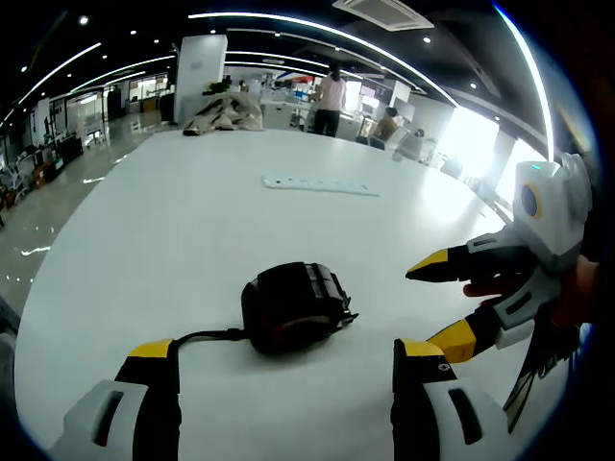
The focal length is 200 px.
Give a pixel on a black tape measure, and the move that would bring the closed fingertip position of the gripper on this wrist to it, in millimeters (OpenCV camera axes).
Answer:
(289, 305), offset (-8, -17, 17)

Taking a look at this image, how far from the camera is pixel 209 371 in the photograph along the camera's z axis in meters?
0.147

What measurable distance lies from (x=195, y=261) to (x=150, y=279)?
0.065 meters

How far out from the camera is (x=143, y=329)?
0.154 m

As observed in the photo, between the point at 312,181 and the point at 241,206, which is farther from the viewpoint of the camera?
the point at 312,181

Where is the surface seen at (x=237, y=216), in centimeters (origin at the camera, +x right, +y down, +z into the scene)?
(-9.4, -4.4, 31.7)

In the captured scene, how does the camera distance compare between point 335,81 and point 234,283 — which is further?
point 335,81

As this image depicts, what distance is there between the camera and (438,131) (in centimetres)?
375.3

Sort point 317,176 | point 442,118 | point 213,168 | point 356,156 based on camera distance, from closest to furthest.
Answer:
point 213,168
point 317,176
point 356,156
point 442,118

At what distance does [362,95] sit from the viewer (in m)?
3.017

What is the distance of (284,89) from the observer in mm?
4038

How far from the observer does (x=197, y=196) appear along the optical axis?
0.340m

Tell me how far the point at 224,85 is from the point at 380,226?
3.924 m

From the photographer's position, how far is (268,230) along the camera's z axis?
30.4 centimetres

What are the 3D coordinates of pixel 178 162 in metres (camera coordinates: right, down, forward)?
(-0.310, -0.213, 0.442)

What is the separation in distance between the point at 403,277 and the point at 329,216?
0.168 metres

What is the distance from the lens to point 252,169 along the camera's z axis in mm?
462

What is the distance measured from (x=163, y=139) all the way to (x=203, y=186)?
0.485 m
